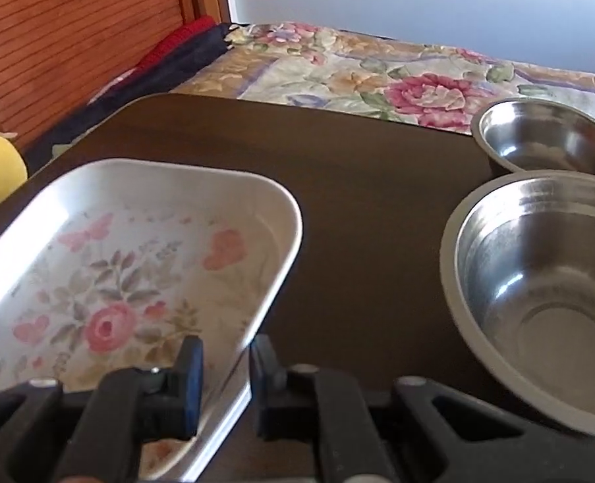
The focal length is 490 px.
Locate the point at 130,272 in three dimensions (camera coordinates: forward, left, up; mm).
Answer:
(182, 65, -12)

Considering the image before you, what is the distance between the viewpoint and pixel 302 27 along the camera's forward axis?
54.42 inches

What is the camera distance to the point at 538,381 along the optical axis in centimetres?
23.0

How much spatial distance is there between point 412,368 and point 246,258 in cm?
12.0

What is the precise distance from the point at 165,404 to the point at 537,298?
0.25 m

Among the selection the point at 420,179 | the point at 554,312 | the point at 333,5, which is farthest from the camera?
the point at 333,5

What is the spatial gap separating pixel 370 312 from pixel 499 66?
1149 millimetres

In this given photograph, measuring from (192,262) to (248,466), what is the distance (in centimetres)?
10.2

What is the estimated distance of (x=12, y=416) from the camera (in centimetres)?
6.7

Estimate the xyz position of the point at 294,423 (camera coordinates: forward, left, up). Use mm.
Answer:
(94, 0, -37)

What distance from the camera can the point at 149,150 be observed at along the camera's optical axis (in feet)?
1.43

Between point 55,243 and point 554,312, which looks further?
point 554,312

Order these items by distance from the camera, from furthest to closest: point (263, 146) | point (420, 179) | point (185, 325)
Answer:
point (263, 146) > point (420, 179) > point (185, 325)

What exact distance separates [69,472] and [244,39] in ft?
4.61

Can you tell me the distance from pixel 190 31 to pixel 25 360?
4.031 feet

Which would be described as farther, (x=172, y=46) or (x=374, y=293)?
(x=172, y=46)

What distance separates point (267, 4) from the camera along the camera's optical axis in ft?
6.98

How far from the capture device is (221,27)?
1.29 metres

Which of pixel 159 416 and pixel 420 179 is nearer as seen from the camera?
pixel 159 416

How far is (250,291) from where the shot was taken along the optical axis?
0.17 metres

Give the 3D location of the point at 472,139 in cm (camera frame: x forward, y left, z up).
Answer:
(40.2, -15.5, 8.7)

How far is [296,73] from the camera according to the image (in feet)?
3.78

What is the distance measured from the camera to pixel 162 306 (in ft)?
0.55
